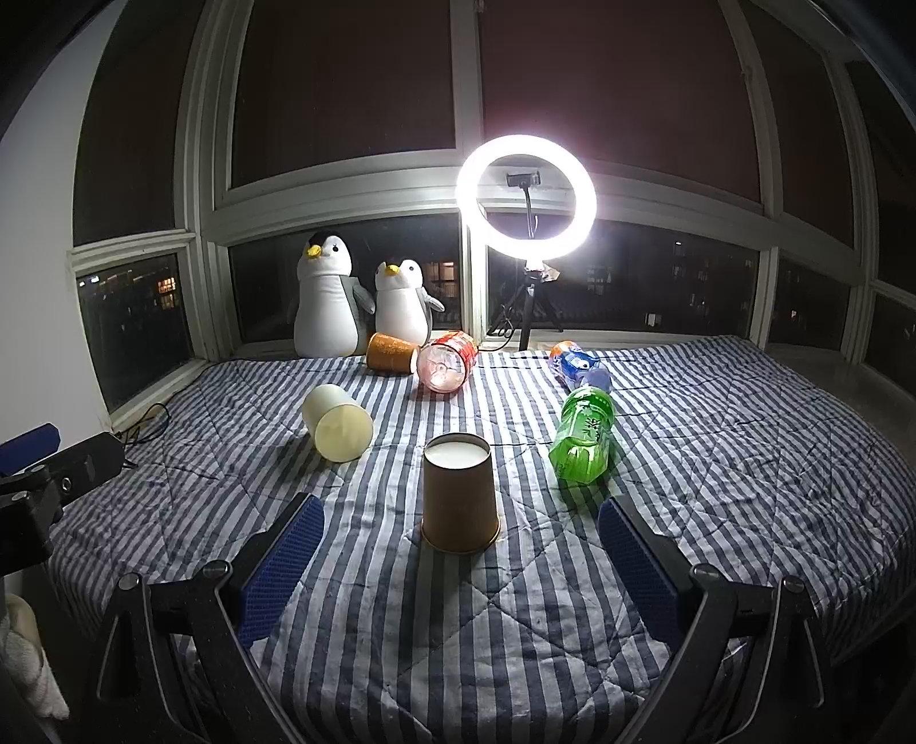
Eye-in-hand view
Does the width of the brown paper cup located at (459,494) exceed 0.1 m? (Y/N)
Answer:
N
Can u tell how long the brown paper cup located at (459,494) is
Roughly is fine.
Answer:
0.10 m, roughly.
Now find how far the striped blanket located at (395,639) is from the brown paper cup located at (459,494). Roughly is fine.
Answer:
I'd say 0.12 m.
